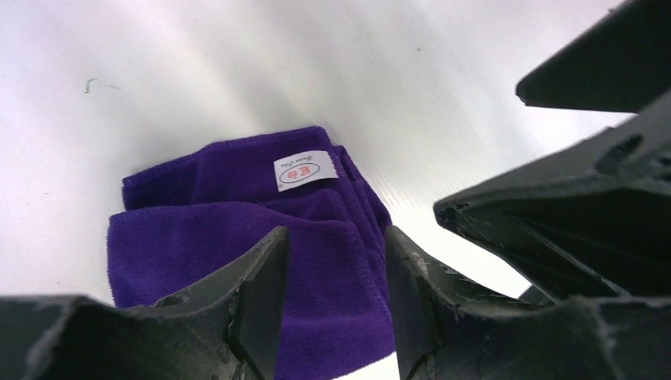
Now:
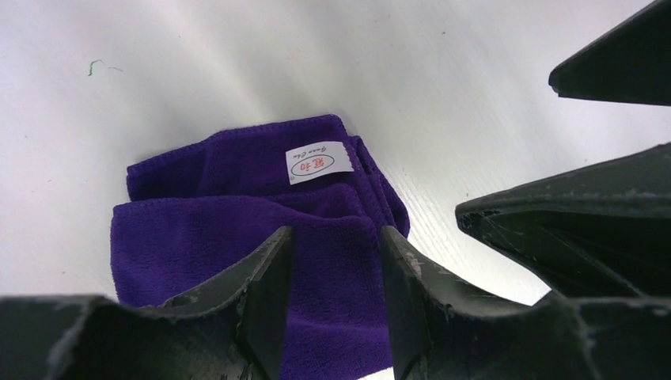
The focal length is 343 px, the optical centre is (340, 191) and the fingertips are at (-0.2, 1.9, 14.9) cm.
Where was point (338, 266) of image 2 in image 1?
[324, 263]
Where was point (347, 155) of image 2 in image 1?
[332, 163]
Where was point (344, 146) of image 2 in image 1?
[329, 155]
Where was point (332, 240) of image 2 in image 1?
[318, 239]
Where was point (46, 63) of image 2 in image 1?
[45, 82]
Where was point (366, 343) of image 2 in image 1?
[354, 339]
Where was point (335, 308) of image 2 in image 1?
[322, 301]
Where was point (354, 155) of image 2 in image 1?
[338, 163]
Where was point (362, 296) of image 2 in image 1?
[347, 289]
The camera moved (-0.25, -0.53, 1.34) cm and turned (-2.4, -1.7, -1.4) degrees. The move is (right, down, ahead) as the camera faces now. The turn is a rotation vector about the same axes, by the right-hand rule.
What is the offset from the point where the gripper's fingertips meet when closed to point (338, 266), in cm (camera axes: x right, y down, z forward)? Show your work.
Match in image 1: (324, 263)
Lens distortion: small
Corrected for the turn = (324, 263) rotated by (2.4, 1.7, 1.4) degrees = (333, 248)
Parallax in y = 248 − 266 = -18 px
Pixels from centre = 248 − 191 = 57 px
Depth = (focal length × move down − pixels from centre × move ahead) / parallax = (343 × (-0.53) − 57 × 1.34) / (-18) = (-181.79 − 76.38) / (-18) = -258.17 / (-18) = 14.3 cm
Right of the camera = (x − centre x) × depth / focal length = (338 − 340) × 14.3 / 343 = -0.1 cm
Down from the camera = (y − centre y) × depth / focal length = (266 − 191) × 14.3 / 343 = 3.1 cm
From the fingertips = (right, down, depth) − fingertips = (-0.1, 3.1, 14.3) − (-0.2, 1.9, 14.9) = (0.1, 1.2, -0.6) cm
Between the fingers? yes
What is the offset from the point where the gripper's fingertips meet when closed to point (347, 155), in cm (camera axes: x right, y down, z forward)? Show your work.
Match in image 1: (332, 163)
Lens distortion: small
Corrected for the turn = (332, 163) rotated by (2.4, 1.7, 1.4) degrees = (343, 148)
Parallax in y = 148 − 155 = -7 px, too small to triangulate
Depth by eye ≈ 19.3 cm
Right of the camera = (x − centre x) × depth / focal length = (347 − 340) × 19.3 / 343 = 0.4 cm
Down from the camera = (y − centre y) × depth / focal length = (155 − 191) × 19.3 / 343 = -2.0 cm
From the fingertips = (right, down, depth) − fingertips = (0.4, -2.0, 19.3) − (-0.2, 1.9, 14.9) = (0.6, -3.9, 4.4) cm
Between the fingers? no
